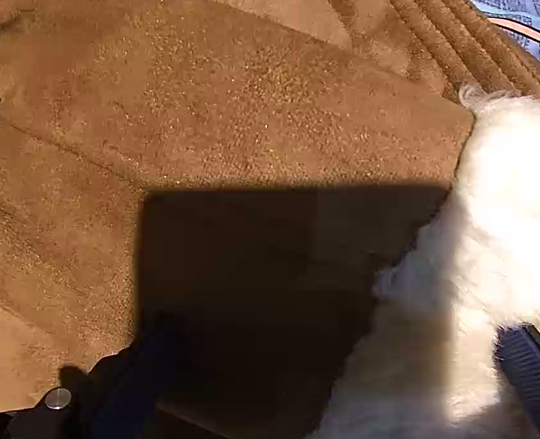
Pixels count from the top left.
What's the z-distance of point (x=473, y=174) from the camera in millimeters?
103 millimeters
From where this photo was taken, how far away is point (x=257, y=306) in millimeters?
109 millimeters
Estimate the real-world distance between point (x=473, y=174) and point (x=490, y=205). In millimeters, please.
10 millimeters
How far is point (x=490, y=205) from me, looking through this camera in millimeters?
100 millimeters
is point (x=492, y=249) behind point (x=48, y=187) depth-wise
no
How far from the camera would you say point (x=262, y=255) is in millimeters?
110 millimeters
Quick one: depth of point (x=507, y=166) in millimeters?
101 millimeters
